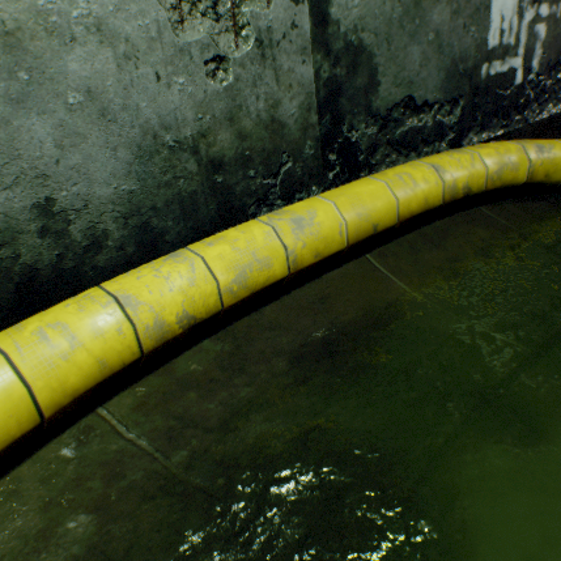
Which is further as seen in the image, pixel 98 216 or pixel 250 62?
pixel 250 62

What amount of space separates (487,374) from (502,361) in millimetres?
139

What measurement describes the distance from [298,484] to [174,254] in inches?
47.0

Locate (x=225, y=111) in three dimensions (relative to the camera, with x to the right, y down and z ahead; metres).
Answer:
(-0.32, -0.98, 2.38)

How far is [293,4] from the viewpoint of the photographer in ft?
8.10

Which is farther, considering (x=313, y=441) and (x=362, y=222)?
(x=362, y=222)

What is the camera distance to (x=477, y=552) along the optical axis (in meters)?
1.53

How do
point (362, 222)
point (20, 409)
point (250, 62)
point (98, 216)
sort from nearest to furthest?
point (20, 409)
point (98, 216)
point (250, 62)
point (362, 222)

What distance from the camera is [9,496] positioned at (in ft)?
4.88

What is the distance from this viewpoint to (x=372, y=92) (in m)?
3.05

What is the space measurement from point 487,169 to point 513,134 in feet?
4.03

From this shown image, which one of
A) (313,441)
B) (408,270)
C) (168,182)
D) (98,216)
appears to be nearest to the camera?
(313,441)

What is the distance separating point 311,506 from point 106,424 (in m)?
0.92

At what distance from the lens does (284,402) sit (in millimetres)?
2025

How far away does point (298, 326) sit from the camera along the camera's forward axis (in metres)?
2.43

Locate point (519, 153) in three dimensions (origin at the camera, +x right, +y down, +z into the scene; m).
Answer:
(1.87, -1.00, 3.43)

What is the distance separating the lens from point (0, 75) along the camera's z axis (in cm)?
157

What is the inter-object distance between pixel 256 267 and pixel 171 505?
3.79 feet

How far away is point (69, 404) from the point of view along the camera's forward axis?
1632mm

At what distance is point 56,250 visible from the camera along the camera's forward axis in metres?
1.88

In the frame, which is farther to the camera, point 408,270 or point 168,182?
point 408,270

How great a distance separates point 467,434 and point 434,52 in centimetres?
283

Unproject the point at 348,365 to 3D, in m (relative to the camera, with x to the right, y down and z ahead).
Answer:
(0.35, 0.44, 2.23)
